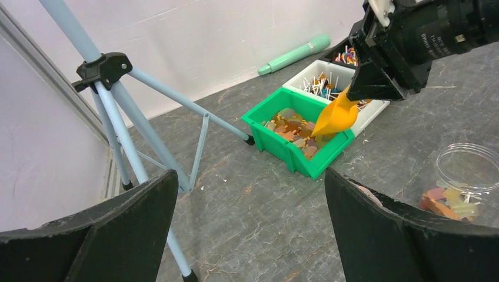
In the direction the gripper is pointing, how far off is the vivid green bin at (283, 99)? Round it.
33 cm
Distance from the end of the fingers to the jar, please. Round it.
30 cm
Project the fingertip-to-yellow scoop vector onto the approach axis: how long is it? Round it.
18 cm
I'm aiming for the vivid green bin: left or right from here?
right
